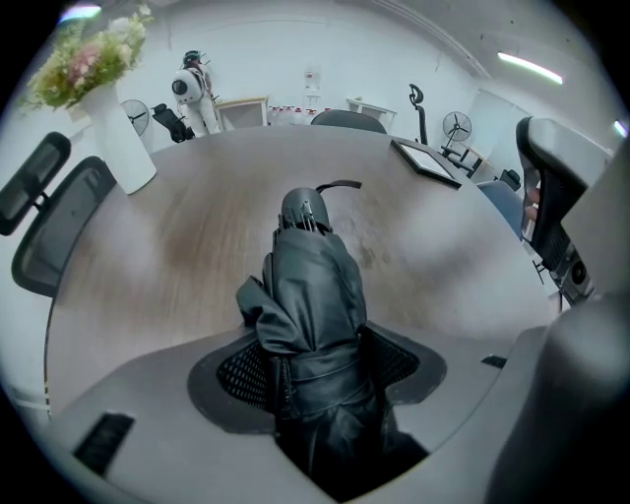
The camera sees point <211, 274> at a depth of 11.6 cm.
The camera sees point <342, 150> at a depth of 29.9 cm.
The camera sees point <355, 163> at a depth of 26.7 cm.
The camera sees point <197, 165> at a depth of 22.6 cm.
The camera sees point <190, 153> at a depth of 26.6 cm.
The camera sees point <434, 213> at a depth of 21.1 cm.
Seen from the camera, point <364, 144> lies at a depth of 34.5 cm.
